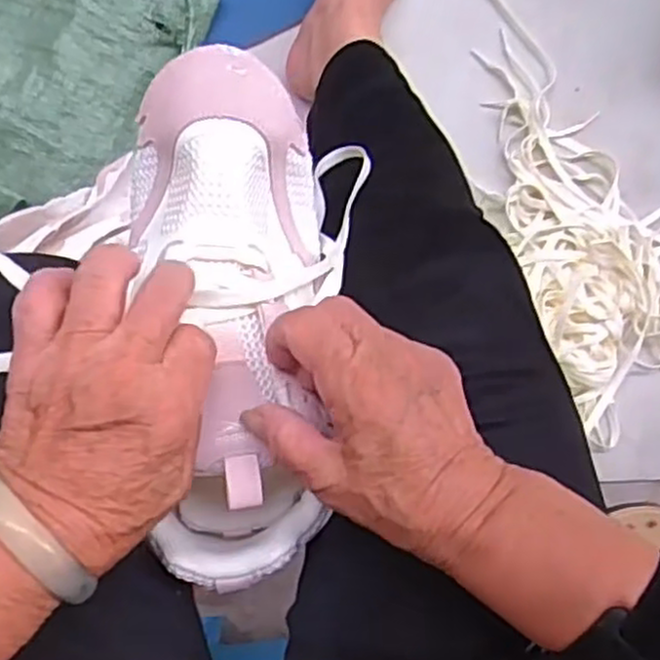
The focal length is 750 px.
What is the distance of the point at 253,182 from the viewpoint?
357 millimetres

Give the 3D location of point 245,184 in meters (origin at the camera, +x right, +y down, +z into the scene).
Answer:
(-0.040, -0.068, 0.350)

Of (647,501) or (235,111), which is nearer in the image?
(235,111)

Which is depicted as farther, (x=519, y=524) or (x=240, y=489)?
(x=240, y=489)

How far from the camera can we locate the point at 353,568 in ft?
1.172

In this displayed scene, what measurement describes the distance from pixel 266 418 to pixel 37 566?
0.108 meters

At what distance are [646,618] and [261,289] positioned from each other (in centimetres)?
20.5

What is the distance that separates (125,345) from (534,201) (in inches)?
19.39

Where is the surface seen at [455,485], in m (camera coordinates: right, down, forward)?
(0.048, 0.060, 0.286)

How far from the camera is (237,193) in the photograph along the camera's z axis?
35.0cm

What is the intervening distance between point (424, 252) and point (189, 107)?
137 millimetres

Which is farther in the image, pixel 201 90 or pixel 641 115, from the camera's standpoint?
pixel 641 115

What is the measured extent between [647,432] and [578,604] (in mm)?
470

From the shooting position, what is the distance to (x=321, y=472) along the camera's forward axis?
299 millimetres

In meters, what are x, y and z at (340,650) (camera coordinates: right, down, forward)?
(0.005, 0.148, 0.345)

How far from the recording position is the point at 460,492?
286 millimetres

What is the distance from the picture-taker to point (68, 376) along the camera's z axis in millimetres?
275

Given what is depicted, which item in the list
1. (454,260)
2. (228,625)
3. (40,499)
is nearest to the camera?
(40,499)

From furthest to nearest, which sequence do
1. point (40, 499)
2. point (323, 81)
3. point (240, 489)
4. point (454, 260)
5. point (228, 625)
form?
1. point (228, 625)
2. point (323, 81)
3. point (454, 260)
4. point (240, 489)
5. point (40, 499)

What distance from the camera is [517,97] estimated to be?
68.6cm

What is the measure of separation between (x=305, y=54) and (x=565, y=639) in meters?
0.528

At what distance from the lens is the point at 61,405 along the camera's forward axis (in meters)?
0.274

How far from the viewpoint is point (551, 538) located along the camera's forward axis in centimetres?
27.0
